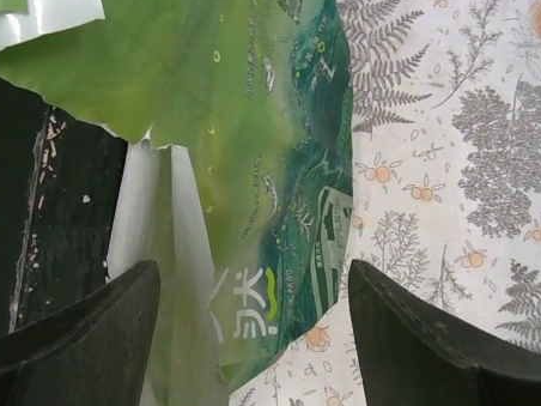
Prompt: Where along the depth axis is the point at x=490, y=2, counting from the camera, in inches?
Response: about 15.6 in

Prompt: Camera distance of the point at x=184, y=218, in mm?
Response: about 144 mm

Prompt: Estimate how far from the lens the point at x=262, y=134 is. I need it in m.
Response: about 0.185 m

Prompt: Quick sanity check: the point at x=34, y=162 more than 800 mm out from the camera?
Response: no

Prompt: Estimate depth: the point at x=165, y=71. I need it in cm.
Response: about 12.0 cm

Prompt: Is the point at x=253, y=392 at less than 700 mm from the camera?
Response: yes

